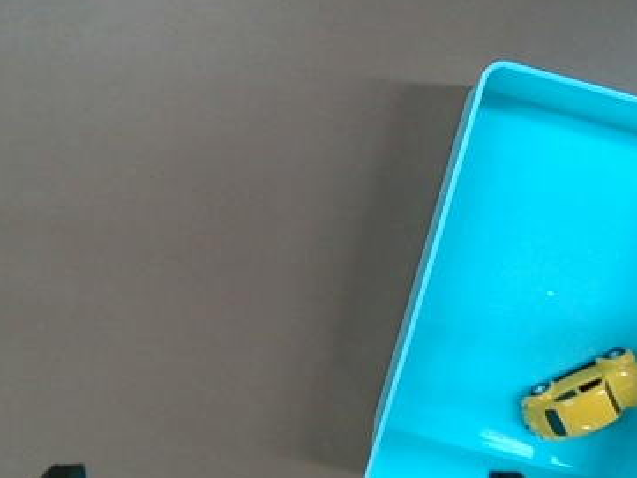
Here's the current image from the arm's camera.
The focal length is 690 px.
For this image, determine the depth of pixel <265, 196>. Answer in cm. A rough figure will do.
56 cm
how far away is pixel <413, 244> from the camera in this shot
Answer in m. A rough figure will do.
0.56 m
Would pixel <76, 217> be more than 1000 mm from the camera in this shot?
No
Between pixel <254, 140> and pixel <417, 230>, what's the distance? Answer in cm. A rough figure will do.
15 cm
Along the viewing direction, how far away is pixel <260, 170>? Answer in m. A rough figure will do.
0.56 m
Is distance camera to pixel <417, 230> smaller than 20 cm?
No
